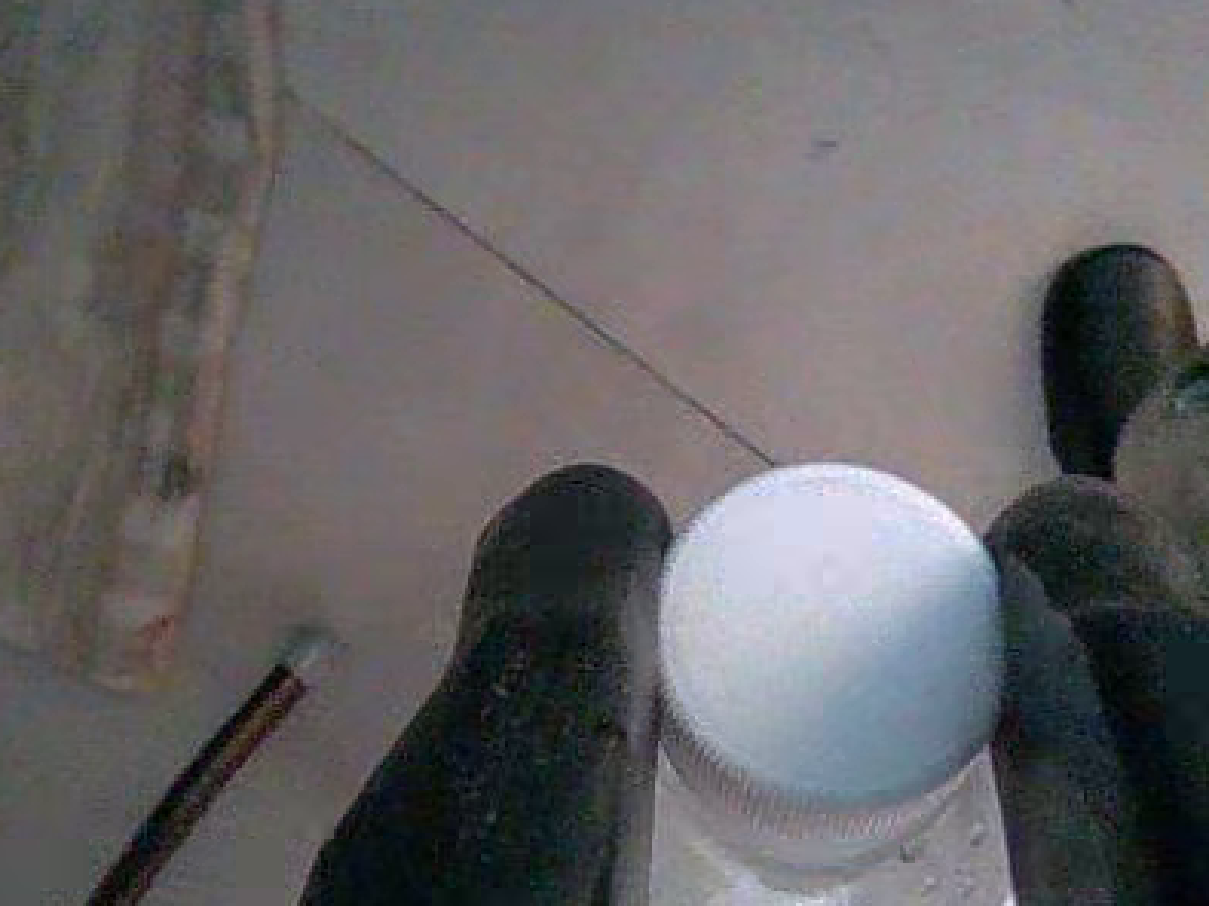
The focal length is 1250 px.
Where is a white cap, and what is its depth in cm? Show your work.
Position in the image: (830, 662)
Opposite edges: (830, 466), (830, 834)
Size in pixels = 834 − 466 = 368 px
Physical size ≈ 2.7 cm
Distance from the camera = focal length × physical size / size in pixels = 1250 × 2.7 / 368 = 9.2 cm
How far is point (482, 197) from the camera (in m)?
0.648
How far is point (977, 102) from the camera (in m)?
0.603
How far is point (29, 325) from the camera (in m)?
0.690
